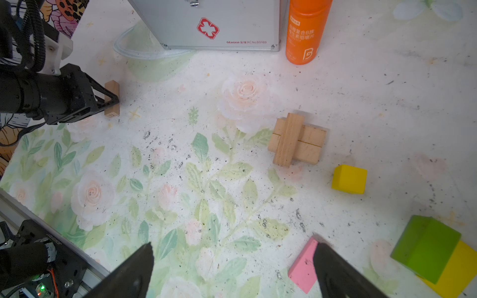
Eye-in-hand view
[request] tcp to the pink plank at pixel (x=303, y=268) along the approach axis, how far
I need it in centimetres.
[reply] That'd be 7.5cm.
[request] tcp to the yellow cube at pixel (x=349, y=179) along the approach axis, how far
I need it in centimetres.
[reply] That'd be 11.9cm.
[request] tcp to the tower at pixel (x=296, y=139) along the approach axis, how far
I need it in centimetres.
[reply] That'd be 16.4cm.
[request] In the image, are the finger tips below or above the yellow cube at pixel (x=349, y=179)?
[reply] The finger tips appear below the yellow cube at pixel (x=349, y=179) in the image.
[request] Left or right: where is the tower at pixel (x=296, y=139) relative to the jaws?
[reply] Right for the tower at pixel (x=296, y=139).
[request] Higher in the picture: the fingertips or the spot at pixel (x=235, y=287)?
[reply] The fingertips are higher in the picture.
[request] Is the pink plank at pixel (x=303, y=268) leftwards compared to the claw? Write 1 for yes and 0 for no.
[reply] 0
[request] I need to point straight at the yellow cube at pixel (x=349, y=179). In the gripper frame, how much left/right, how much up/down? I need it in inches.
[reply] It's 6.0in right and 1.3in down in the gripper's frame.
